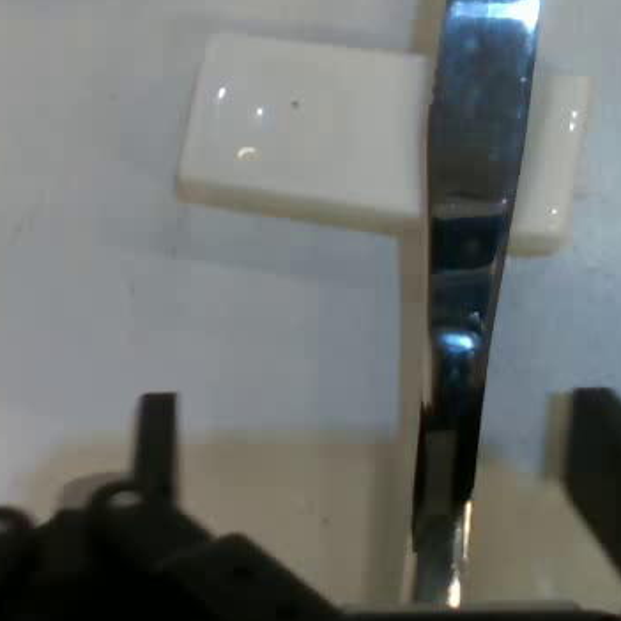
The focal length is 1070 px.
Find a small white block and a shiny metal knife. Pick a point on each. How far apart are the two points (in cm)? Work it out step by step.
Small white block: pixel (305, 131), depth ≈ 20.2 cm
Shiny metal knife: pixel (489, 38), depth ≈ 19.5 cm
Offset across the image ≈ 3.6 cm
Depth offset = 20.2 - 19.5 = 0.7 cm
Total distance = √(offset across the image² + depth offset²) = √(3.6² + 0.7²) = 3.7 cm
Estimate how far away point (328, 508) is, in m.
0.208
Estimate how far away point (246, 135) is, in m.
0.204
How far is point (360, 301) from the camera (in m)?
0.211
